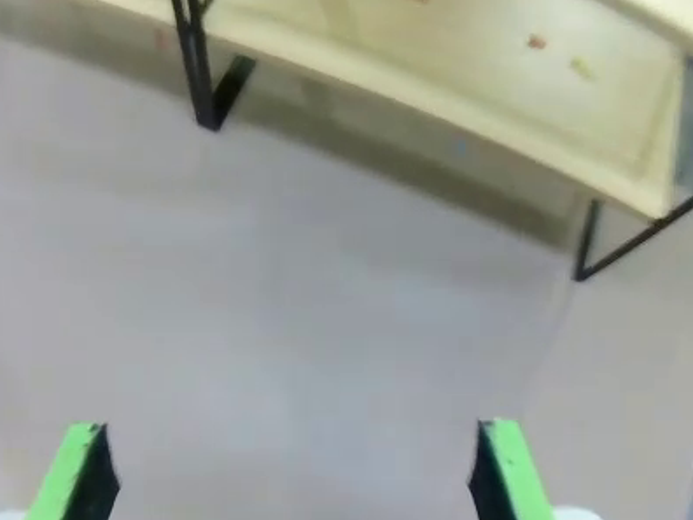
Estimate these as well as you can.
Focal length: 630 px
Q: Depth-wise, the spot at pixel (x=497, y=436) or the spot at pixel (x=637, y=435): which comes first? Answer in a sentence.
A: Pretty sure it's the spot at pixel (x=497, y=436).
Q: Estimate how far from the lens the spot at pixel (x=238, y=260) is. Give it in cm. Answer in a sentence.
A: I'd estimate 58.3 cm.
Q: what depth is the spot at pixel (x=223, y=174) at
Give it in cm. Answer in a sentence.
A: The camera is 60.5 cm from the spot at pixel (x=223, y=174).
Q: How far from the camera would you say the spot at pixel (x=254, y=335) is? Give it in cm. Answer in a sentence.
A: It's 56.5 cm away.
